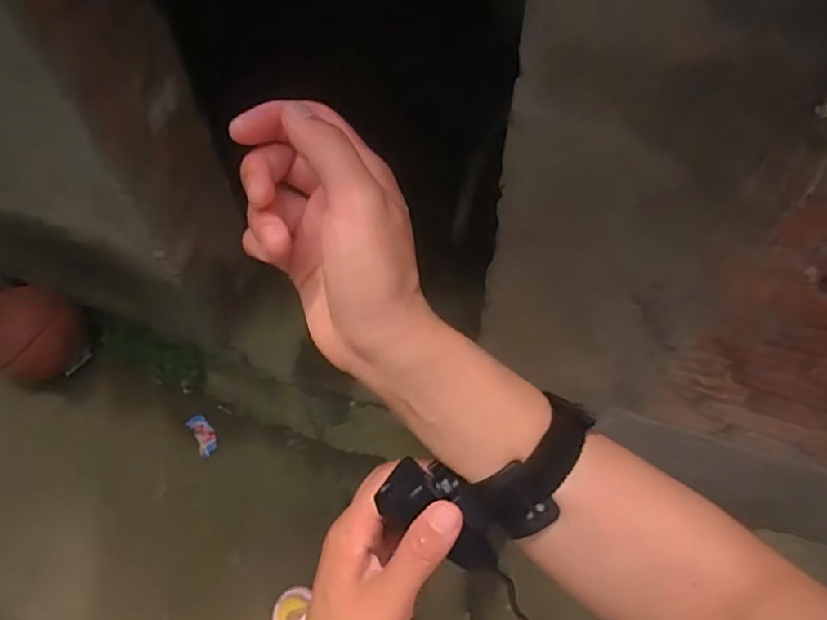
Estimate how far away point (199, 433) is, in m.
1.457
